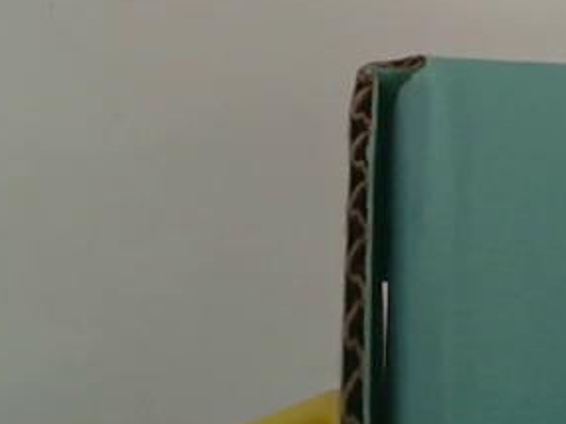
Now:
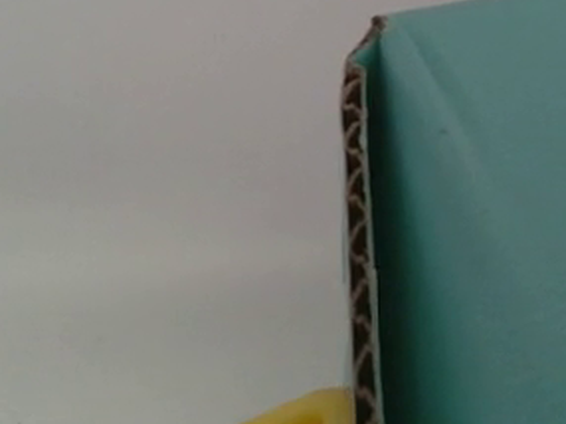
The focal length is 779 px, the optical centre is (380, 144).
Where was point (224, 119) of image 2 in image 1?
[210, 262]
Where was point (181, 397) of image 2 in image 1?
out of view
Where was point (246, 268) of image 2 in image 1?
[224, 402]
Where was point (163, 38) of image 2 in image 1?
[159, 183]
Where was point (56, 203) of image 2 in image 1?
[47, 324]
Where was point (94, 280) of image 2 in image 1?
[79, 403]
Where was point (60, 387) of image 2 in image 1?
out of view
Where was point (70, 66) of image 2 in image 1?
[71, 197]
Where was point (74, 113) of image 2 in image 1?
[71, 241]
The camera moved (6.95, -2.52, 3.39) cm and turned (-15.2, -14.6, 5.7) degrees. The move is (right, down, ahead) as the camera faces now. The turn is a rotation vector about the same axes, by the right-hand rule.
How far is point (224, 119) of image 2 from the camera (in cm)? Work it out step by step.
In image 1: (210, 262)
Lens distortion: small
Corrected for the turn = (210, 262) rotated by (15.2, 14.6, -5.7) degrees = (414, 59)
Parallax in x = 414 − 224 = 190 px
Pixels from centre = 414 − 380 = 34 px
Depth = (focal length × move right − pixels from centre × move ahead) ÷ parallax = (779 × 6.95 − 34 × 3.39) ÷ 190 = (5414.05 − 115.26) ÷ 190 = 5298.79 ÷ 190 = 27.9 cm
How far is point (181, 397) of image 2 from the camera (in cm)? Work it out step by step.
In image 1: out of view, so can't triangulate
Depth ≈ 24.9 cm
